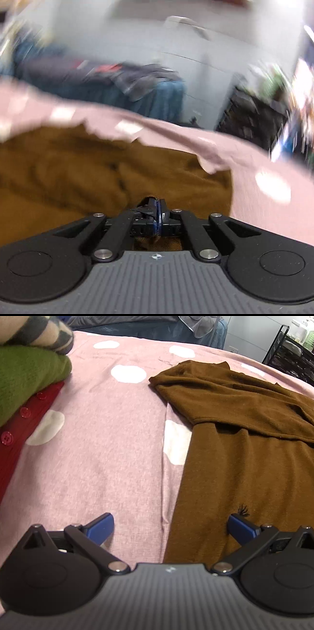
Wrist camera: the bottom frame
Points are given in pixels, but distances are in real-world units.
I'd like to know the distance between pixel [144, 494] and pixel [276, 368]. About 1118 millimetres
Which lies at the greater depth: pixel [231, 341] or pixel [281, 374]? Pixel [231, 341]
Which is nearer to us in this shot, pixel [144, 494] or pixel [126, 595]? Pixel [126, 595]
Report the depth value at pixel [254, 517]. About 165 millimetres
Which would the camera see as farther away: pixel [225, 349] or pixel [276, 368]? Pixel [225, 349]
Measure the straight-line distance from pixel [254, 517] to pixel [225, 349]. About 1506 millimetres
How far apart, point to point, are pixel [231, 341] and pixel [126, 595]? About 1597 millimetres
